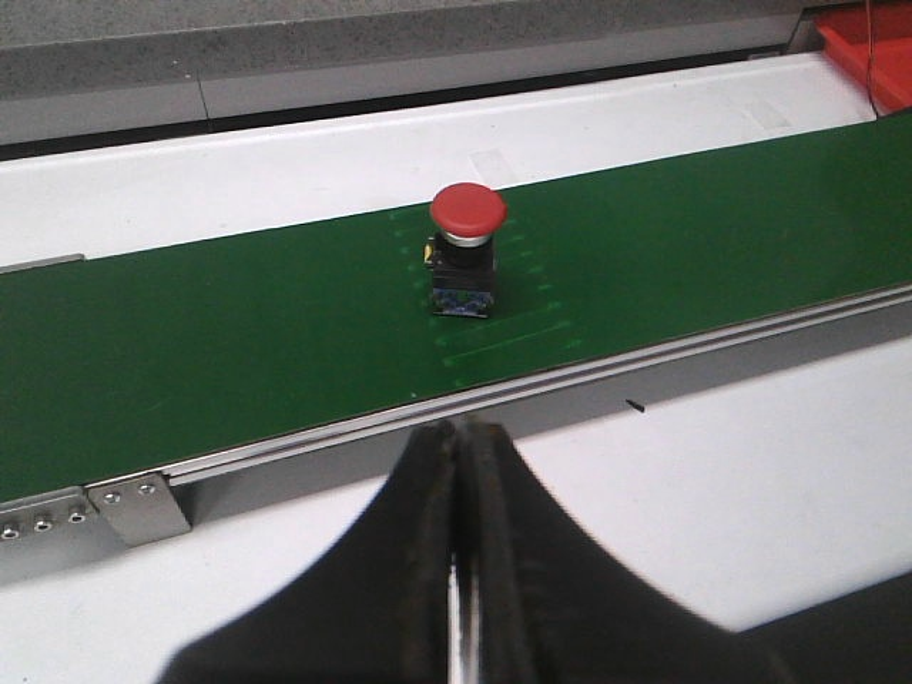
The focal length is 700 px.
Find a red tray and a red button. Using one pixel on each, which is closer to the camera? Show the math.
Red tray: pixel (844, 27), depth ≈ 72.2 cm
Red button: pixel (466, 210), depth ≈ 35.3 cm
Comparison: 35.3 < 72.2
Answer: red button
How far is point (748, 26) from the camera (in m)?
0.693
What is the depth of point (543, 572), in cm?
7.4
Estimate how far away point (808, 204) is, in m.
0.478
